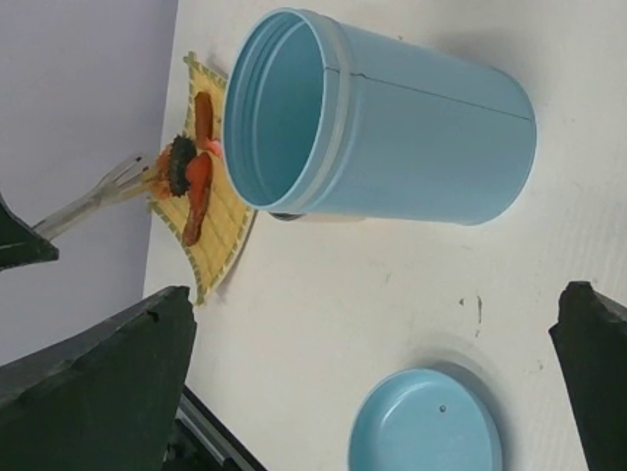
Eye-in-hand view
Suppose the planner flips the frame vertically. Which side, right or left, holds the bowl at column 422, row 446?
=> Right
If the camera pans right, will the bowl at column 422, row 446 drift toward the middle of the frame?
=> Yes
